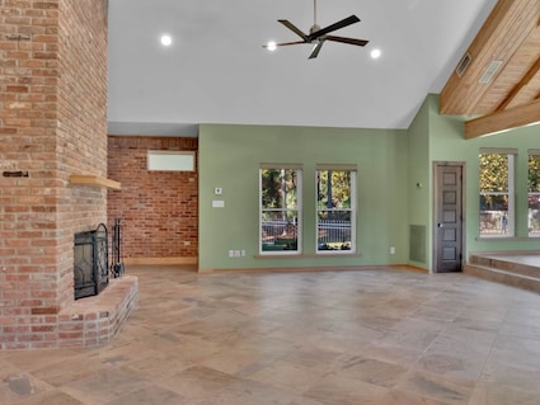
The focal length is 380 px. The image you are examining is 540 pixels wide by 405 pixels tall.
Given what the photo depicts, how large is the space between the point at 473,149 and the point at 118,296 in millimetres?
6944

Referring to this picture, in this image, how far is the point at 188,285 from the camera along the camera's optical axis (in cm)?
581

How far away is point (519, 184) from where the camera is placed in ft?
25.5

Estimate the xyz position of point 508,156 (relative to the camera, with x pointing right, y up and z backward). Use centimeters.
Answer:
(484, 93, -790)

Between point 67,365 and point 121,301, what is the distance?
0.92m

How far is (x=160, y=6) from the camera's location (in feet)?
16.9

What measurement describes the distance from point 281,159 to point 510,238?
482 cm

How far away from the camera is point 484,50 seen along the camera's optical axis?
243 inches

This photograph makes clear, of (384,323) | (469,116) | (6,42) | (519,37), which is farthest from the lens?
(469,116)

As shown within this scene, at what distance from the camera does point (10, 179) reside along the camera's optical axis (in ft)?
9.92

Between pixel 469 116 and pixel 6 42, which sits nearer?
pixel 6 42

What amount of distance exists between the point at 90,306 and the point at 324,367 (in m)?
2.13

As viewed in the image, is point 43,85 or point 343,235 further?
point 343,235

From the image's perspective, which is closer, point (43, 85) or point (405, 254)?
point (43, 85)

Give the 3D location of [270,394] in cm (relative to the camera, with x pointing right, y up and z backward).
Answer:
(0, -123, -239)

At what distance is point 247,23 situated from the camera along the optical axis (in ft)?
18.1

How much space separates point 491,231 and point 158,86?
22.7 feet

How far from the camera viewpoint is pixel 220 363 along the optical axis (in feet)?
9.35

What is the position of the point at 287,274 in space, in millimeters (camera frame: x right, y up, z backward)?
(306, -1309, -6797)

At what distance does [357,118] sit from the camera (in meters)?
7.33

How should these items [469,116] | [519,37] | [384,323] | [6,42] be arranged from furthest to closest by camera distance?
[469,116] → [519,37] → [384,323] → [6,42]

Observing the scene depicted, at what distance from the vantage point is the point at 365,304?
4746 mm

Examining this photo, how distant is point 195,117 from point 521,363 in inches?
226
